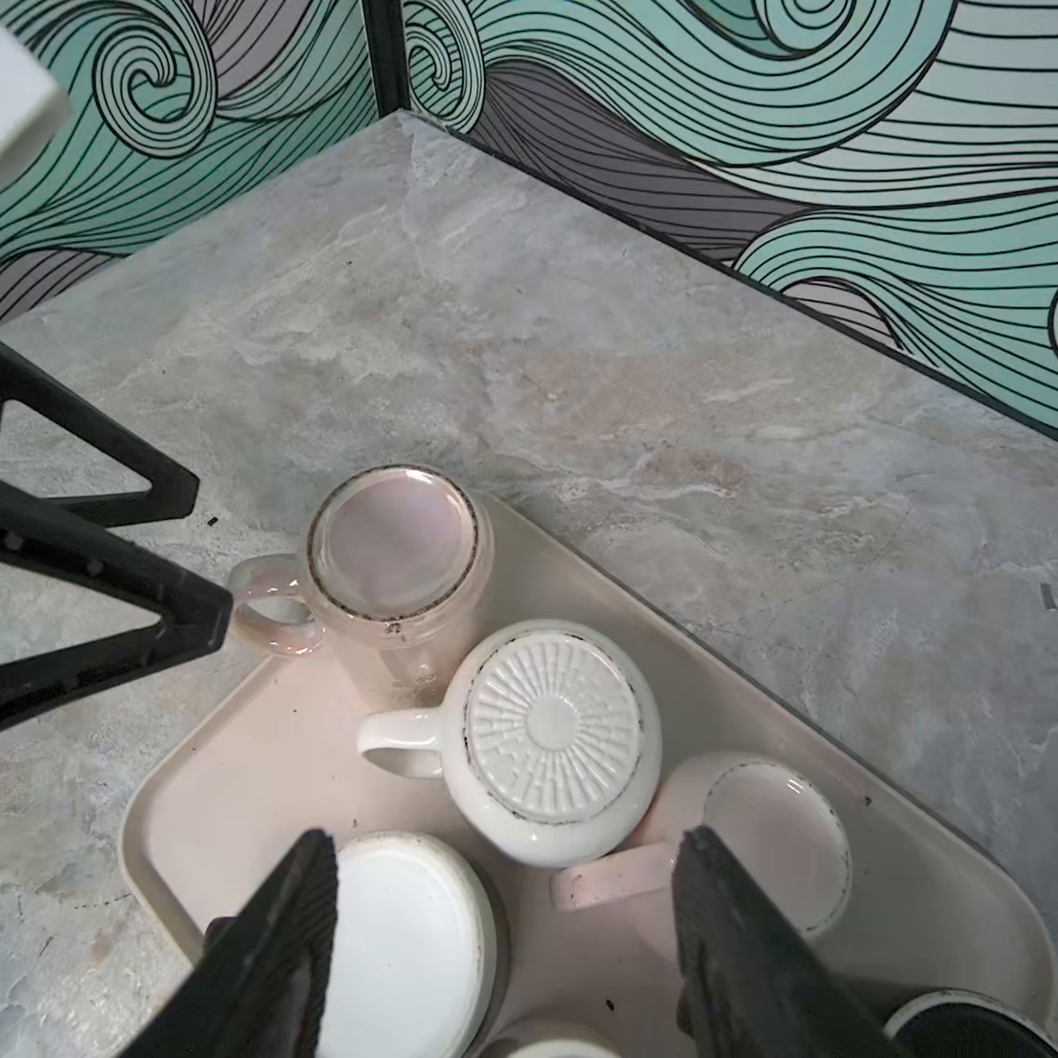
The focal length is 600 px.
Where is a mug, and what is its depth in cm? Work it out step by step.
Position in the image: (540, 740)
Edge pixels: (454, 676), (647, 807)
Size in pixels = sqrt((647 - 454)^2 + (807 - 676)^2) = 233 px
Real size: about 9.0 cm
Distance from the camera = focal length * real size / size in pixels = 600 * 9.0 / 233 = 23.2 cm
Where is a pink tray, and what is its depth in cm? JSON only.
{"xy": [269, 773], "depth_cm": 31.3}
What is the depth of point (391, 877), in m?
0.202
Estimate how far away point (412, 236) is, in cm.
55.9
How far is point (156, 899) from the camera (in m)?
0.279
